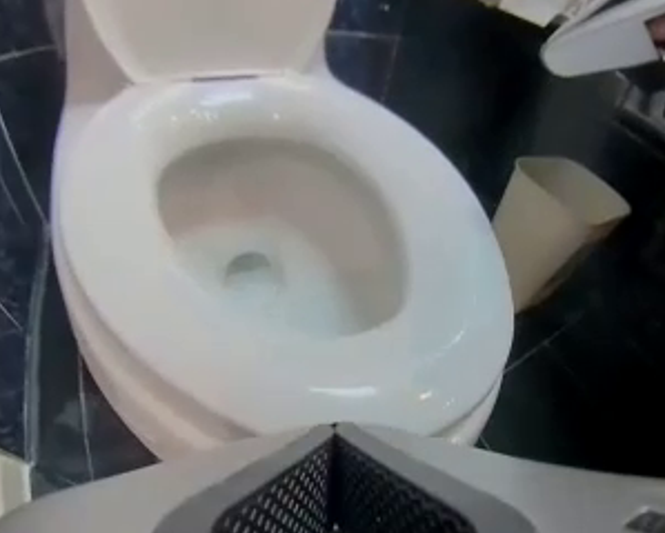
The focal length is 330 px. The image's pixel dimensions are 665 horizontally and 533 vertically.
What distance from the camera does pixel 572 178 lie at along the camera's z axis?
26.55 inches

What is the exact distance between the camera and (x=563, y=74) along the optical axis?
0.572 ft

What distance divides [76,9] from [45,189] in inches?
20.11

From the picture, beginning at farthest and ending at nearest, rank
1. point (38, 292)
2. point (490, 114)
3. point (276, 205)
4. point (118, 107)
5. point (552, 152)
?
1. point (490, 114)
2. point (552, 152)
3. point (38, 292)
4. point (276, 205)
5. point (118, 107)

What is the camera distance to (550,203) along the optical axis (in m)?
0.525

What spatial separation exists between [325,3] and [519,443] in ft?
2.644

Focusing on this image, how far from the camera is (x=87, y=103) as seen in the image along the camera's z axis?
0.359 metres

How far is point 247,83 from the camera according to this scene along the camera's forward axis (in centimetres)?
39.2

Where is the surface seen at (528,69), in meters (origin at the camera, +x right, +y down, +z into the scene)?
(0.460, -0.458, 0.653)

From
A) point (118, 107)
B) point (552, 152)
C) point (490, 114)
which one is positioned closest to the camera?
point (118, 107)

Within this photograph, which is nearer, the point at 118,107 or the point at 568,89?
the point at 118,107

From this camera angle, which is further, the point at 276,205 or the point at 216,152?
the point at 276,205

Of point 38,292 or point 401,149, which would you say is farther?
point 38,292

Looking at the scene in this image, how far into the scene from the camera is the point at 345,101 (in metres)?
0.405

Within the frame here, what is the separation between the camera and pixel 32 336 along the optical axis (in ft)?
1.735

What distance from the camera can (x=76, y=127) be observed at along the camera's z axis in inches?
12.54

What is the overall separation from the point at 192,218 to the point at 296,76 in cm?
24.4

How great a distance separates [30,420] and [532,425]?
36.22 inches

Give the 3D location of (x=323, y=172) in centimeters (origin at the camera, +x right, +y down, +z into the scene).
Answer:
(-1.1, -11.7, 40.5)

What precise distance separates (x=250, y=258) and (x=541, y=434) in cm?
63.2

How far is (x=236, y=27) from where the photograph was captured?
0.380 m

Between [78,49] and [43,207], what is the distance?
498mm

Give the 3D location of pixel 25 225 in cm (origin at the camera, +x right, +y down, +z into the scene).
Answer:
(-67.0, -8.5, 57.8)
